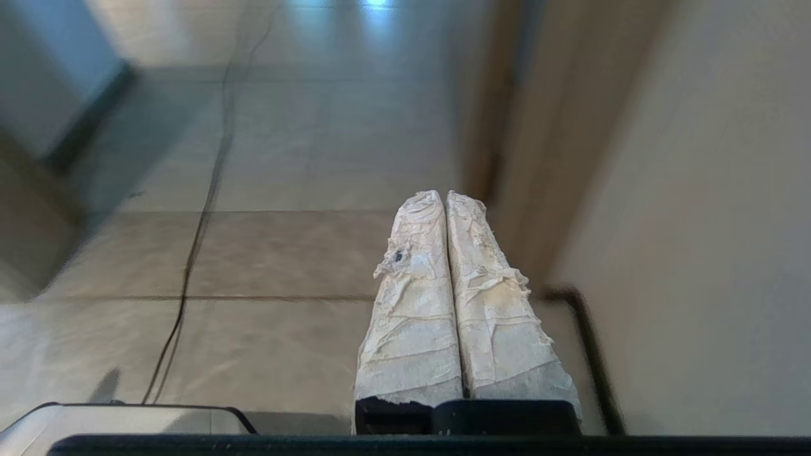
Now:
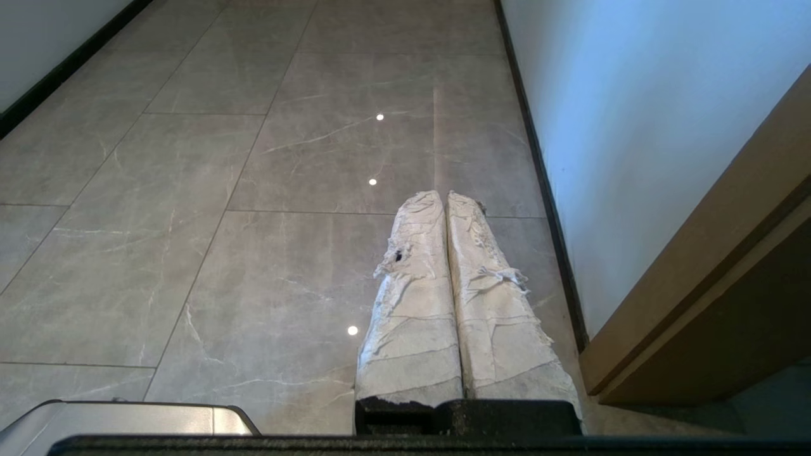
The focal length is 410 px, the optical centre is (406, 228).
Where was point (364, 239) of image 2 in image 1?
[242, 231]
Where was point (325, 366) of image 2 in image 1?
[209, 355]
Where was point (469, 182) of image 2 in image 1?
[344, 164]
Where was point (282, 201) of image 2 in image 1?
[156, 208]
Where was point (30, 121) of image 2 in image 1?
out of view
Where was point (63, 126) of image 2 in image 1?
out of view
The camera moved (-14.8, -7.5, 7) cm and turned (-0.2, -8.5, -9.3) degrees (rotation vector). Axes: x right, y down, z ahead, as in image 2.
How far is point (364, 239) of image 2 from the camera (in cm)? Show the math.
Same point in image 1: (242, 231)
Lens distortion: small
Without the rotation = (242, 231) rotated by (0.2, 8.5, 9.3) degrees = (310, 209)
Parallax in x = 310 - 364 = -54 px
Pixels from centre = 310 - 406 = -96 px
Depth = (focal length * move right - pixels from centre * move ahead) / parallax = (410 * (-14.8) - (-96) * 7) / (-54) = (-6068 - (-672)) / (-54) = -5396 / (-54) = 99.9 cm
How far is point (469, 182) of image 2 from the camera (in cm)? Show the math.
Same point in image 1: (344, 164)
Lens distortion: small
Without the rotation = (344, 164) rotated by (0.2, 8.5, 9.3) degrees = (416, 159)
Parallax in x = 416 - 469 = -53 px
Pixels from centre = 416 - 406 = 10 px
Depth = (focal length * move right - pixels from centre * move ahead) / parallax = (410 * (-14.8) - 10 * 7) / (-53) = (-6068 - 70) / (-53) = -6138 / (-53) = 115.8 cm
